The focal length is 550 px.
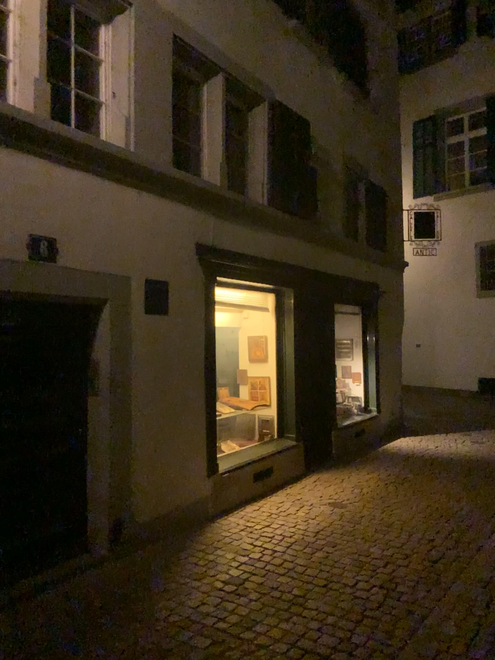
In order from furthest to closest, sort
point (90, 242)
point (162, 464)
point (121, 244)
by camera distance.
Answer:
point (162, 464) → point (121, 244) → point (90, 242)

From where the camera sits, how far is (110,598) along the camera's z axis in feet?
11.2

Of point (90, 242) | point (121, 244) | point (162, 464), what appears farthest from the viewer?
point (162, 464)

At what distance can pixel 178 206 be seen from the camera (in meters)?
4.73

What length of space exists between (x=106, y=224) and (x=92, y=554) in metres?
2.37

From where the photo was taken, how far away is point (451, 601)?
3.48 meters

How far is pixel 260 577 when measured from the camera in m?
3.73

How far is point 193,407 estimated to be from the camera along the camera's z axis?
483 centimetres

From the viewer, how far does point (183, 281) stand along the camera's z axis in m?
4.79

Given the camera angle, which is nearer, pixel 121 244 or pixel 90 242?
pixel 90 242

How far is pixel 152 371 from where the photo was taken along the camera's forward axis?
4465mm

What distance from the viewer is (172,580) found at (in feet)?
12.1

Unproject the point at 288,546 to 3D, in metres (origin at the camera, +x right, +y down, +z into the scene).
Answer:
(0.32, 1.71, 4.23)

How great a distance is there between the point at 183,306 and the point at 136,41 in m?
2.15

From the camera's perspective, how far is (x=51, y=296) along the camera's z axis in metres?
3.67

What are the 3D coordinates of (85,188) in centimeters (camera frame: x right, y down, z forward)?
(-113, -94, 387)

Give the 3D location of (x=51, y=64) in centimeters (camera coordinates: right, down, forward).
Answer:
(-129, -171, 367)

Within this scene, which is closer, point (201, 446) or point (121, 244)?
point (121, 244)

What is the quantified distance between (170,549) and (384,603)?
1.60m

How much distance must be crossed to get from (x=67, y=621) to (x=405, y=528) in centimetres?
280

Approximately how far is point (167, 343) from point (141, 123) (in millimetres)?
1774

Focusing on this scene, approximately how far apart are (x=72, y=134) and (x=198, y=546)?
3119 mm
